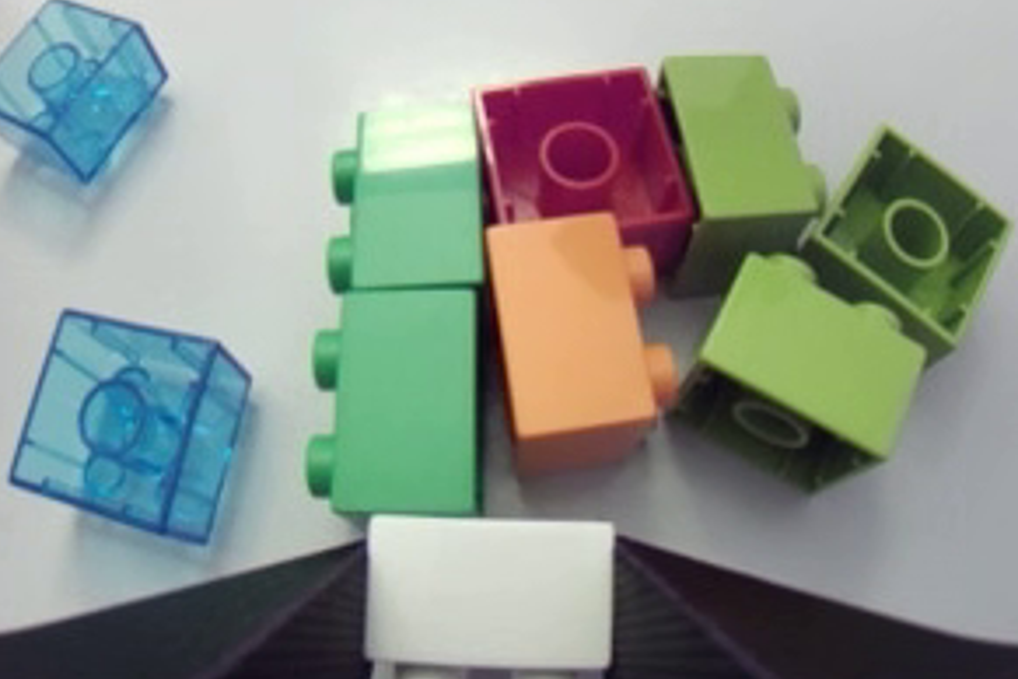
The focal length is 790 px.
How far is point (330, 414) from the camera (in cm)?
13.7
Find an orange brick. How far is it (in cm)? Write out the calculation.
Position in the image: (571, 334)
Opposite edges: (502, 351), (641, 333)
Apparent size = sqrt((641 - 502)**2 + (351 - 333)**2) = 140 px
Real size ~ 1.9 cm
Depth = focal length * real size / apparent size = 790 * 1.9 / 140 = 10.7 cm
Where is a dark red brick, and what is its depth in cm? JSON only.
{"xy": [582, 145], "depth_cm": 13.3}
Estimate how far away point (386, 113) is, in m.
0.122
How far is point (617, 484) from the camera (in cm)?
13.1
